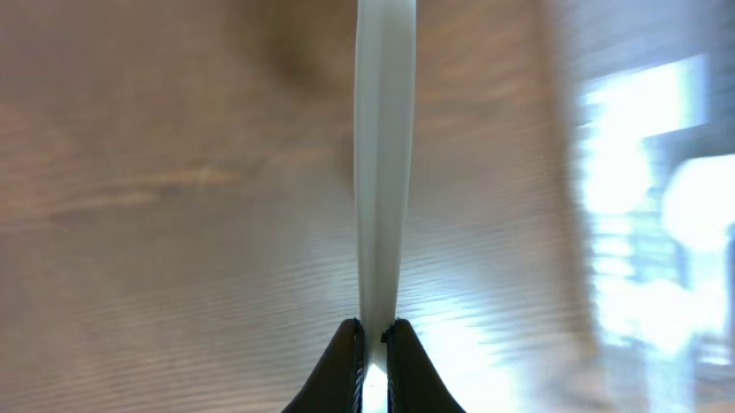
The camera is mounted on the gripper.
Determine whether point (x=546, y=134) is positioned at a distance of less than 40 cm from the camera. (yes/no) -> Yes.
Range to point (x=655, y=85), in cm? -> That's 25.8 cm.
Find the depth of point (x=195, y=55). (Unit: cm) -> Approximately 24.8 cm.
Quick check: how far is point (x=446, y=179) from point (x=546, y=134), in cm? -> approx 7.7 cm
